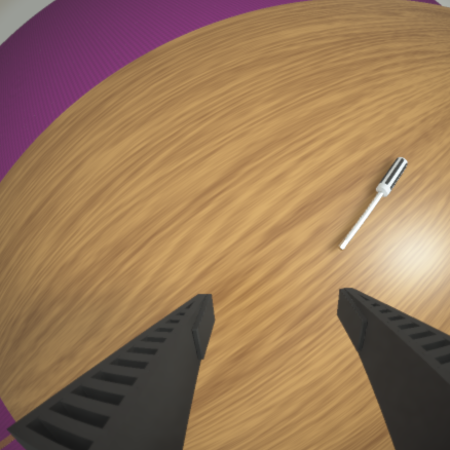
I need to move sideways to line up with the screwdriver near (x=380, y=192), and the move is 12.0 cm to the right.
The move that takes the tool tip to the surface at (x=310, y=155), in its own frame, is 4.7 cm to the right, 8.6 cm up and 16.0 cm forward.
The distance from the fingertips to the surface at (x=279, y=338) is 12.7 cm.
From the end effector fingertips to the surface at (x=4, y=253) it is 36.8 cm.
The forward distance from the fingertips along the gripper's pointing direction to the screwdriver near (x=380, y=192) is 14.1 cm.
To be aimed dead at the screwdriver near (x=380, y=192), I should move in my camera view up.
